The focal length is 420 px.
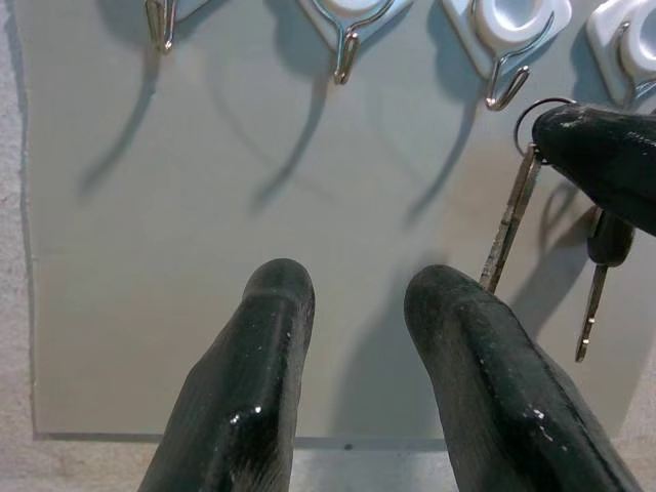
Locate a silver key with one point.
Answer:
[509,220]

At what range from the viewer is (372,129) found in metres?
0.164

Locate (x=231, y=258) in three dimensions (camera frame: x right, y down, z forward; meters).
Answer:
(-0.041, 0.006, 0.169)

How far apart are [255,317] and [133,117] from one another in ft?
0.377

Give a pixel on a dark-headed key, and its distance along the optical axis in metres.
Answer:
[600,271], 0.180 metres

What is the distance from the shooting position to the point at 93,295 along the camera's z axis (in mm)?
165

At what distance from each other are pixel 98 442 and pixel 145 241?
0.316ft

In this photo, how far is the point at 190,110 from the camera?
0.503ft

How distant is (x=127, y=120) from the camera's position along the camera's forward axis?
5.93 inches

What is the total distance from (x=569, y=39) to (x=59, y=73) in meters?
0.191

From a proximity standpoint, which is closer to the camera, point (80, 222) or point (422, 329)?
point (422, 329)

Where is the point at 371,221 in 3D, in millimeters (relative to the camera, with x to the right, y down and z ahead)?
(16, -9, 173)

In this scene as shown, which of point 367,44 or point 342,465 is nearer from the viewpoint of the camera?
point 367,44

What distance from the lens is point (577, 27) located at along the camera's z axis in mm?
164

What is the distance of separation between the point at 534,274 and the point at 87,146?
193mm

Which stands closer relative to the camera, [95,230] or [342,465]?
[95,230]

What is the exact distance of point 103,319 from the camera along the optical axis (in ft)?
0.548

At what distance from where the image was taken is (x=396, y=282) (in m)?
0.181

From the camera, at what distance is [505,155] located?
0.174m
